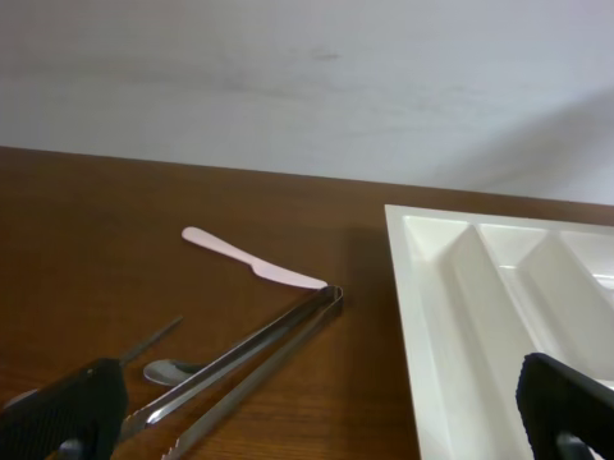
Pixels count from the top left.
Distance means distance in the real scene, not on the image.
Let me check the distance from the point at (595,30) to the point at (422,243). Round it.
Around 36 cm, point to point.
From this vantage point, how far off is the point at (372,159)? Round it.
61 cm from the camera.
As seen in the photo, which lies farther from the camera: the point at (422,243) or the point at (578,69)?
Looks like the point at (578,69).
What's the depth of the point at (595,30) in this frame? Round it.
Its depth is about 50 cm.
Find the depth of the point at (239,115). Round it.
Estimated at 60 cm.
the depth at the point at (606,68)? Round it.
Its depth is about 52 cm.
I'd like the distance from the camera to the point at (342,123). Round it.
Roughly 59 cm from the viewpoint.
